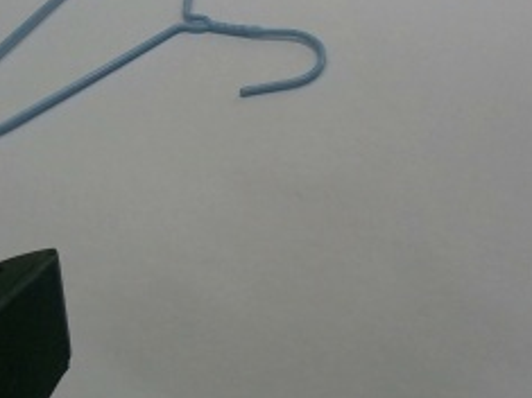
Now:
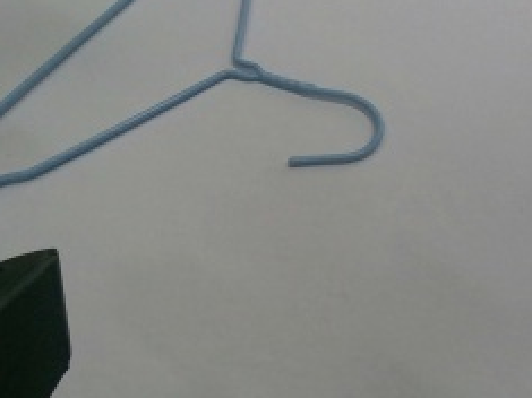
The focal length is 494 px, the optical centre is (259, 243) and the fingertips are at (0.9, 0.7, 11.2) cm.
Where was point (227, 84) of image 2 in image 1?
[179, 37]
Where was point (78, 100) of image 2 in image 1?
[42, 65]
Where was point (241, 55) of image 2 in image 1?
[191, 10]
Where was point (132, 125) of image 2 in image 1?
[94, 79]
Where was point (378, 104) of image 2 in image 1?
[320, 36]
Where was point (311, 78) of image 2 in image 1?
[256, 20]
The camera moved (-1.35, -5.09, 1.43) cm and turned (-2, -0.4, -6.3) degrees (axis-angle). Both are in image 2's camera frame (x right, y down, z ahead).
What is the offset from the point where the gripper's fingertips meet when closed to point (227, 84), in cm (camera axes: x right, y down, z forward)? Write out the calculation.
Match in image 1: (179, 37)
Lens distortion: small
With the camera's turn undone = (179, 37) rotated by (2, 0.4, 6.3) degrees = (206, 9)
Shift in y = 9 - 84 = -75 px
Pixels from centre = 9 - 243 = -234 px
Depth = (focal length × move down - pixels from centre × move ahead) / shift = (494 × (-5.09) - (-234) × 1.43) / (-75) = (-2514.46 - (-334.62)) / (-75) = -2179.84 / (-75) = 29.1 cm
Right of the camera = (x - centre x) × depth / focal length = (227 - 259) × 29.1 / 494 = -1.9 cm
Down from the camera = (y - centre y) × depth / focal length = (84 - 243) × 29.1 / 494 = -9.4 cm
Offset = (right, down, depth) - fingertips = (-1.9, -9.4, 29.1) - (0.9, 0.7, 11.2) = (-2.8, -10.1, 17.9) cm
Is that point where the fingertips would close? no
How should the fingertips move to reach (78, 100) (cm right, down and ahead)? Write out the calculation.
Match in image 1: (42, 65)
Lens distortion: small
With the camera's turn undone = (42, 65) rotated by (2, 0.4, 6.3) degrees = (65, 23)
Shift in y = 23 - 100 = -77 px
Pixels from centre = 23 - 243 = -220 px
Depth = (focal length × move down - pixels from centre × move ahead) / shift = (494 × (-5.09) - (-220) × 1.43) / (-77) = (-2514.46 - (-314.6)) / (-77) = -2199.86 / (-77) = 28.6 cm
Right of the camera = (x - centre x) × depth / focal length = (78 - 259) × 28.6 / 494 = -10.5 cm
Down from the camera = (y - centre y) × depth / focal length = (100 - 243) × 28.6 / 494 = -8.3 cm
Offset = (right, down, depth) - fingertips = (-10.5, -8.3, 28.6) - (0.9, 0.7, 11.2) = (-11.4, -9.0, 17.4) cm
Is that point where the fingertips would close? no
